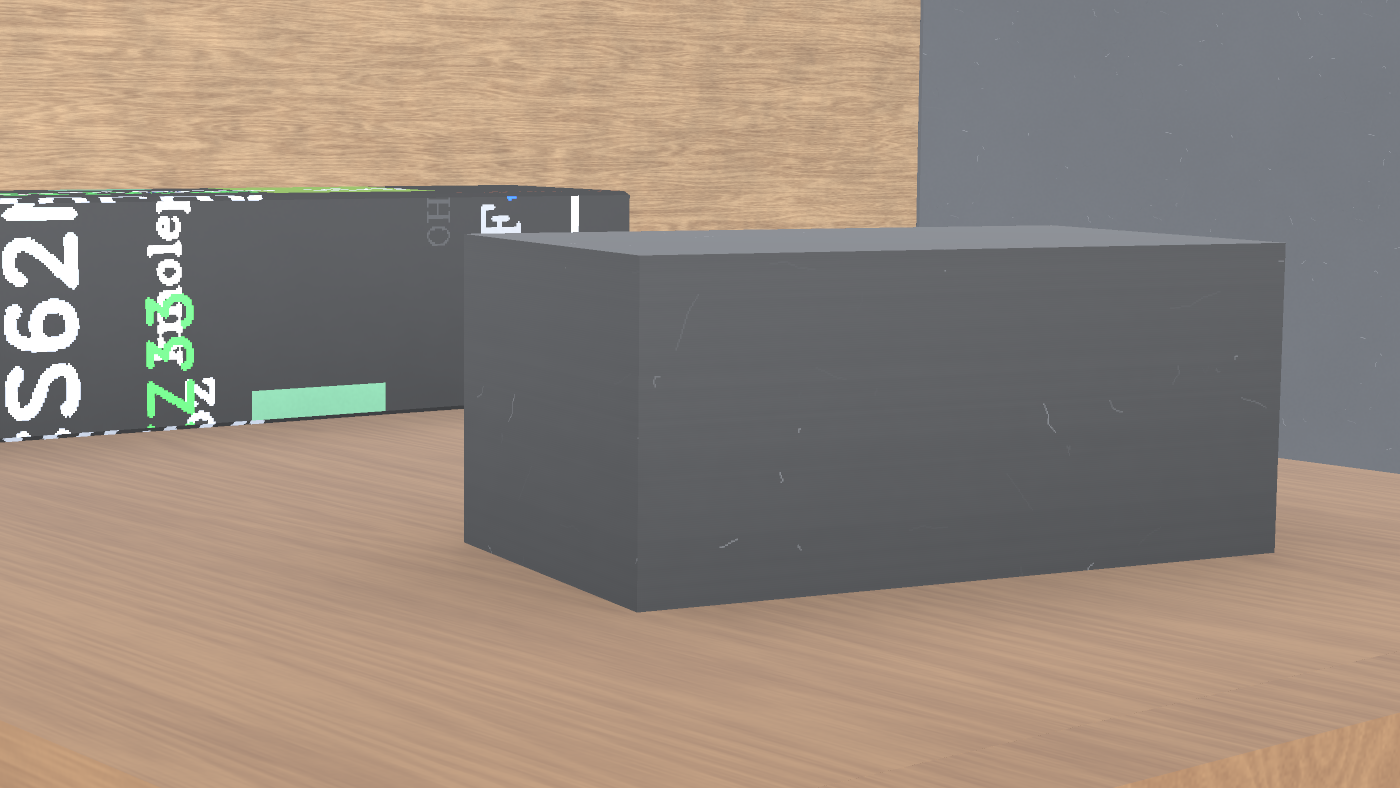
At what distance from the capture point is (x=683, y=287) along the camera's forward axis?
11.39 inches

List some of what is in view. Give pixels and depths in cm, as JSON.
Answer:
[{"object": "block", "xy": [866, 406], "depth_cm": 30.3}]

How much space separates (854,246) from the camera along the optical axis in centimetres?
31.1

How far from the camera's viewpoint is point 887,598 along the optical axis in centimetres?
30.1

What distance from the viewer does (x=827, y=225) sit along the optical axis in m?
4.295

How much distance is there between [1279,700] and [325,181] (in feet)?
11.254

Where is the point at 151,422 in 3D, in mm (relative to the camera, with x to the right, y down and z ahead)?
(-98, 5, 448)

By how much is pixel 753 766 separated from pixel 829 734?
0.014 m

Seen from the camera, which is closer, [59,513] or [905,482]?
[905,482]

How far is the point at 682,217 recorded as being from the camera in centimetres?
407.3

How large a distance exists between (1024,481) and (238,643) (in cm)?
10.2

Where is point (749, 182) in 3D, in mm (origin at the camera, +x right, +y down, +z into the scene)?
(83, -352, 4165)

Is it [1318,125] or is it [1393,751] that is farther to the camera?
[1318,125]

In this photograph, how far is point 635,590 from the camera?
0.291 m

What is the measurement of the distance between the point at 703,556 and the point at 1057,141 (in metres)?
0.441

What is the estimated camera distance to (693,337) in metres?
0.291

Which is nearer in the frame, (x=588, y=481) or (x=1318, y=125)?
(x=588, y=481)

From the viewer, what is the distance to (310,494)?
37.8cm
